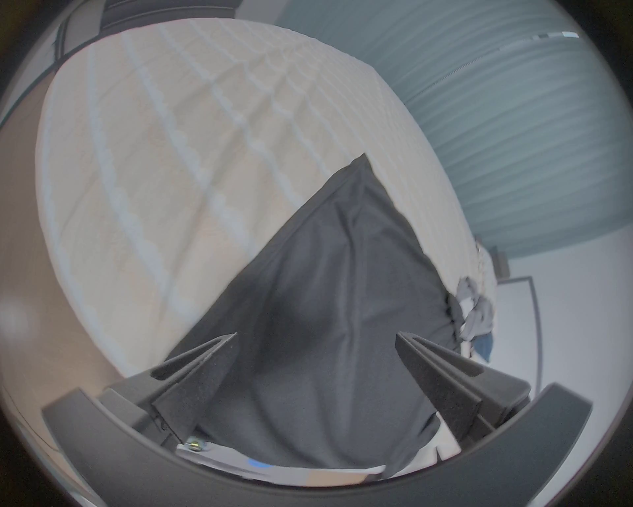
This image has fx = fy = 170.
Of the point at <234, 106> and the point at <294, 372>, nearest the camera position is the point at <294, 372>.
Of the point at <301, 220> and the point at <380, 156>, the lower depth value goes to the point at <301, 220>.
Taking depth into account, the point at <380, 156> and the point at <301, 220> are 28.5 centimetres apart.
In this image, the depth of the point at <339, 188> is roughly 22.2 centimetres.
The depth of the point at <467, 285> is 49.0 centimetres.
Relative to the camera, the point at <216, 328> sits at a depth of 11.4 centimetres.
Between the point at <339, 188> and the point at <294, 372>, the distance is 22.1 centimetres.
